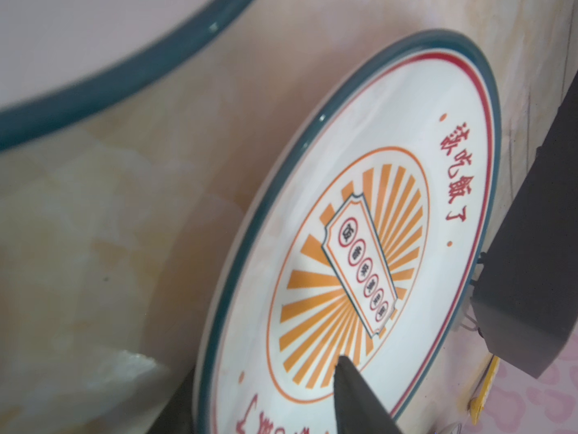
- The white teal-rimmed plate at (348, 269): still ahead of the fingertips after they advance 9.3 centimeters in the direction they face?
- No
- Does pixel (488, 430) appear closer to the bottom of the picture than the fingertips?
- Yes
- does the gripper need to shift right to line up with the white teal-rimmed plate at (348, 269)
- Yes
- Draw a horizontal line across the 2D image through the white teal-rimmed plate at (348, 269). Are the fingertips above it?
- No
